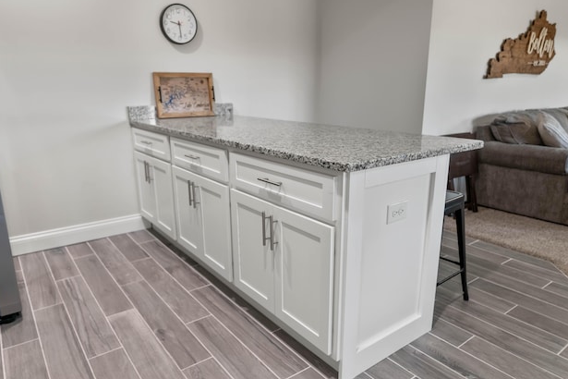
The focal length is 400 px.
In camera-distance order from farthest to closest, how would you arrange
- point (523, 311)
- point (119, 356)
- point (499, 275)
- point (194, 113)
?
point (194, 113), point (499, 275), point (523, 311), point (119, 356)

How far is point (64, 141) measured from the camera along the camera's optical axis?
9.28 ft

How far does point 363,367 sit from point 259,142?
3.40 feet

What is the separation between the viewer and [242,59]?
3443mm

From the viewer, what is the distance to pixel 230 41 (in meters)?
3.34

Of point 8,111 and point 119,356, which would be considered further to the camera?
point 8,111

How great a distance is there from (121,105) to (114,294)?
1419 mm

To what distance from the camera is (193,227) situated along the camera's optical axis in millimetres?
2463

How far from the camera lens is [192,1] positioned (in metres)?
3.09

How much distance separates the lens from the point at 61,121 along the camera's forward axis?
9.15ft

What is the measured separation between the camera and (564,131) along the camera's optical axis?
3846mm

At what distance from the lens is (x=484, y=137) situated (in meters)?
3.83

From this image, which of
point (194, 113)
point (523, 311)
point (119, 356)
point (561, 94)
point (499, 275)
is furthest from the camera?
point (561, 94)

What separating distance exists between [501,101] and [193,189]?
3329 millimetres

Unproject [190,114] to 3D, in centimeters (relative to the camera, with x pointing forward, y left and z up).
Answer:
(321, 74, 60)

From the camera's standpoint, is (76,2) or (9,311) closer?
(9,311)

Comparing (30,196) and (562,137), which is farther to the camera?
(562,137)

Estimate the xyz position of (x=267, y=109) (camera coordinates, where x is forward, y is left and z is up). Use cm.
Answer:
(369, 15, 73)

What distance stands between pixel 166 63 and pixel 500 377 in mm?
2872

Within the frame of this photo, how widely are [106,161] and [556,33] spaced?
4.82 metres

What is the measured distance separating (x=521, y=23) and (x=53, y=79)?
4116 millimetres

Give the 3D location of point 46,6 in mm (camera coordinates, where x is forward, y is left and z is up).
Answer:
(2606, 1517, 1166)

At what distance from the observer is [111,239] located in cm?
307
